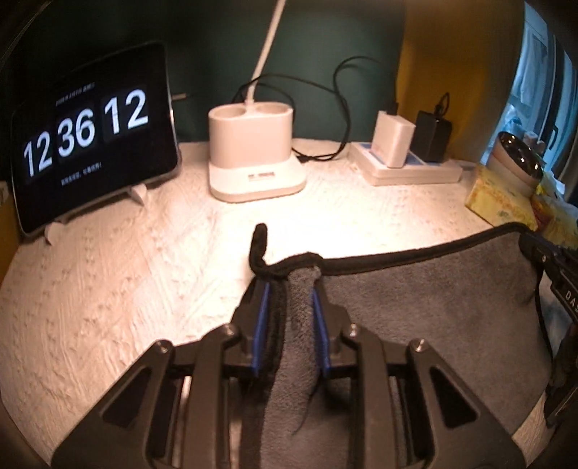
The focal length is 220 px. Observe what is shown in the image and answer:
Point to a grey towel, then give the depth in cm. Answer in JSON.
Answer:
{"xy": [426, 310], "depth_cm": 12.6}

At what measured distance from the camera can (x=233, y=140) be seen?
0.673ft

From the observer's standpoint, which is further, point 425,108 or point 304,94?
point 425,108

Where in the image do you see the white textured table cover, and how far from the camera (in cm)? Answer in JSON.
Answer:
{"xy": [108, 289], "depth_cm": 12.8}

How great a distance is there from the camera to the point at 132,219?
0.181 m

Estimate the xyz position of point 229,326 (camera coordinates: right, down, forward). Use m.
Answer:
(-0.022, 0.035, 0.077)

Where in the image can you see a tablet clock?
(90,134)

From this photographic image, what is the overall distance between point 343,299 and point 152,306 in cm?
12.9

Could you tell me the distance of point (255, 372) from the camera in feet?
0.210

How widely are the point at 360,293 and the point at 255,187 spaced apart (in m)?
0.136

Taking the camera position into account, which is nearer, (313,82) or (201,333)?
(201,333)

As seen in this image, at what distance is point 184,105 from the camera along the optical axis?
0.757ft

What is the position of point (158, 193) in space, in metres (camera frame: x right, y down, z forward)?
(-0.140, -0.044, 0.209)

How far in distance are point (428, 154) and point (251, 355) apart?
0.314 meters

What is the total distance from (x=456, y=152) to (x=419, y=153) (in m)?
0.131

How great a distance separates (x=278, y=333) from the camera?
0.106 m

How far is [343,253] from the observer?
0.171m

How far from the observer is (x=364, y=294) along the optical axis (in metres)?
0.135

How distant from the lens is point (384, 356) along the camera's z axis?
0.061 metres

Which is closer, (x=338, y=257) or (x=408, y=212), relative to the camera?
(x=338, y=257)
